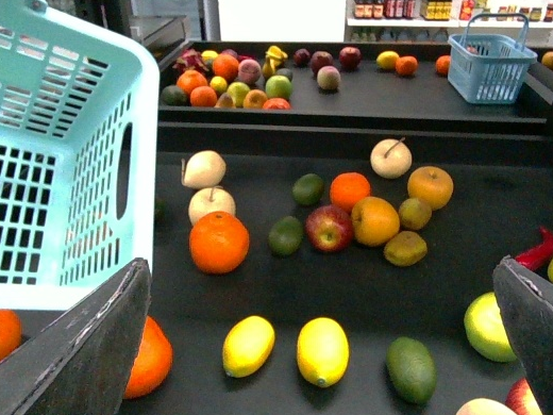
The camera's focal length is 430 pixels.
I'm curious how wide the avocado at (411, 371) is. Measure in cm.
Approximately 5.7 centimeters
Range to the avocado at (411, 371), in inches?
Approximately 19.6 inches
